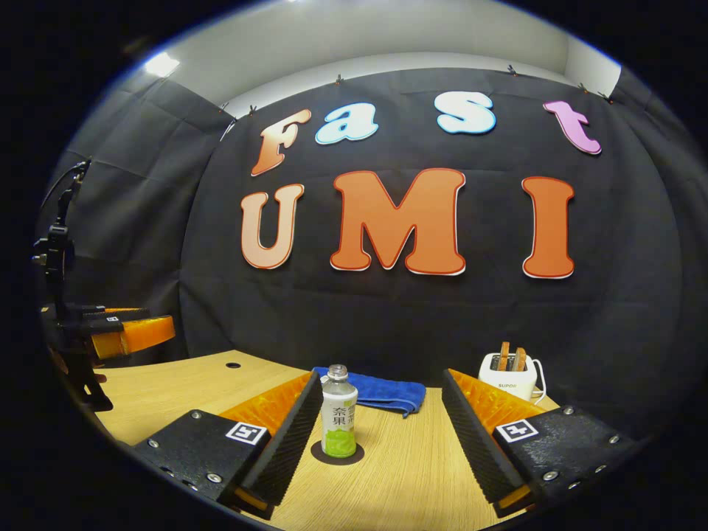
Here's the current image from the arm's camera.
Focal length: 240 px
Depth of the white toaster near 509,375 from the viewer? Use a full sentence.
In this image, the depth of the white toaster near 509,375 is roughly 29.9cm.
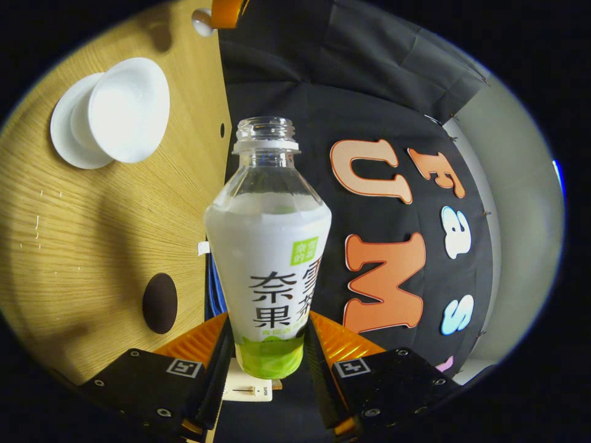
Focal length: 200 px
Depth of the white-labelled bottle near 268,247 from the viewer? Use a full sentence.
In this image, the depth of the white-labelled bottle near 268,247 is roughly 7.2cm.
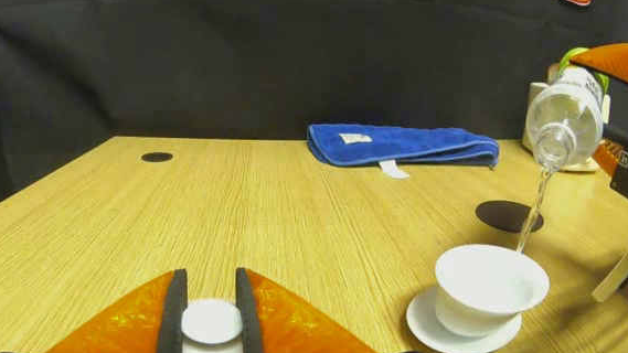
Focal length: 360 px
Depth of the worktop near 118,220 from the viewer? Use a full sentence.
In this image, the depth of the worktop near 118,220 is roughly 34.9cm.
